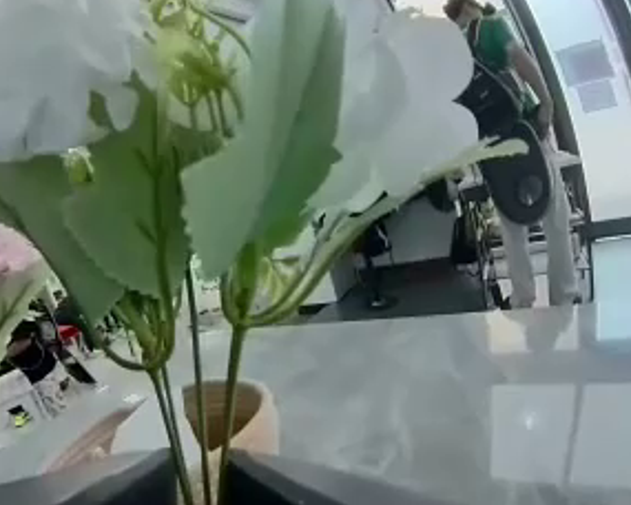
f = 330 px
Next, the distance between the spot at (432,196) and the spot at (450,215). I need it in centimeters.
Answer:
~24.3 centimeters
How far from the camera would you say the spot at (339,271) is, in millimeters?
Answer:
~3254 millimeters
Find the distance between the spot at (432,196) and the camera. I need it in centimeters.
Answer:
~285.0 centimeters
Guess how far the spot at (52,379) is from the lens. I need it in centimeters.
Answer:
~167.9 centimeters
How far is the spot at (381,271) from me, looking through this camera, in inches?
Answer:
~132.7 inches
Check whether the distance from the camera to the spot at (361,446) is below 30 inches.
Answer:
yes
